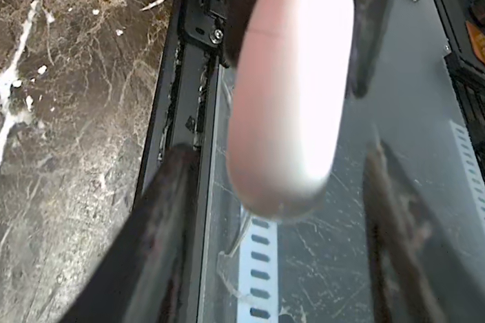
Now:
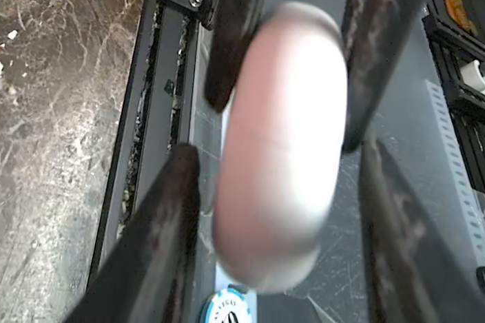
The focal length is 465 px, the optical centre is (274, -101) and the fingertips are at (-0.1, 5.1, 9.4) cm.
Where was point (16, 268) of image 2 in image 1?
[43, 302]
